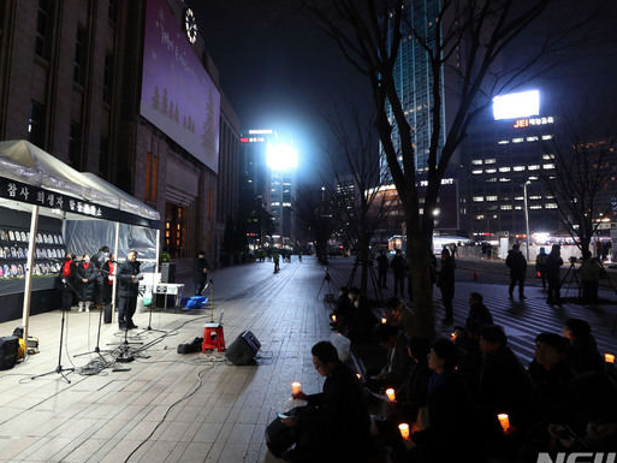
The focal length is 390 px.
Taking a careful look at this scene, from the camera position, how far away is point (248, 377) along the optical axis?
6450 mm

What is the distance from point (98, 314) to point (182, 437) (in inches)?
373

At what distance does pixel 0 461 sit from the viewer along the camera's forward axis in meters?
3.61

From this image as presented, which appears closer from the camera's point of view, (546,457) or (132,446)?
(546,457)

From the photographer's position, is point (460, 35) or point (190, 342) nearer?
point (460, 35)

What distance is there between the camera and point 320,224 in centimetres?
4146

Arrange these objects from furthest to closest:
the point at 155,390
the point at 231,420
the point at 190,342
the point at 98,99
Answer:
the point at 98,99 → the point at 190,342 → the point at 155,390 → the point at 231,420

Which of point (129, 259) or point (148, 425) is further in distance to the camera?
point (129, 259)

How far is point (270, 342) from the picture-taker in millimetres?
8863

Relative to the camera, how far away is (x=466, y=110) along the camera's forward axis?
23.2 feet

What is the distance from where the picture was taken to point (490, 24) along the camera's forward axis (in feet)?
23.5

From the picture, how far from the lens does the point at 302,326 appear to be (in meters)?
10.7

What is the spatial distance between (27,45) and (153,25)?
12.1 m

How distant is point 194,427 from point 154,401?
1.09 metres

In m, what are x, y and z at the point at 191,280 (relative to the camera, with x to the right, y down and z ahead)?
(-7.42, 3.08, 24.50)

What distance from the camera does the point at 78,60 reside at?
18.9m

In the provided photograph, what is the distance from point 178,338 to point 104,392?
360 cm

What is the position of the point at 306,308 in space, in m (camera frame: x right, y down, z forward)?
(-0.14, 2.63, 13.76)

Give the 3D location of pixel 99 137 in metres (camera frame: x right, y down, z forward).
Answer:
(-10.97, -4.90, 19.60)

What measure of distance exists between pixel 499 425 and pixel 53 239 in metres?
14.2

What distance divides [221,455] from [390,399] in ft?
6.54

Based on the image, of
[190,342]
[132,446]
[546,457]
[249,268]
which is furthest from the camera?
[249,268]

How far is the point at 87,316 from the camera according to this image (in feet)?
38.0
